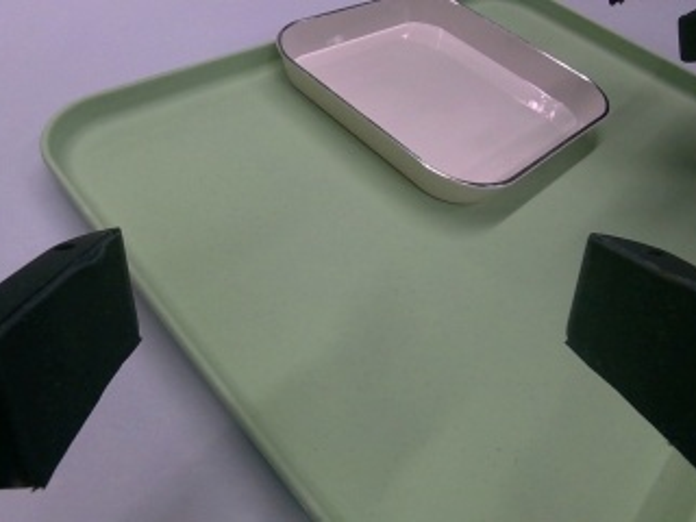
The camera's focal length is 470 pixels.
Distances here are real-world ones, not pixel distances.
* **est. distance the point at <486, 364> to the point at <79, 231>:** 162 mm
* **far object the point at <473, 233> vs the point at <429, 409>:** the point at <473, 233>
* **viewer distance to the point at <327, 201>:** 211 mm
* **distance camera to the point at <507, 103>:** 290 mm
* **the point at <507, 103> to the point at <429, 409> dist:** 206 mm
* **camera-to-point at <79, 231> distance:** 177 mm
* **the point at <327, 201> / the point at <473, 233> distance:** 67 mm
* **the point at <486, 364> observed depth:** 176 mm
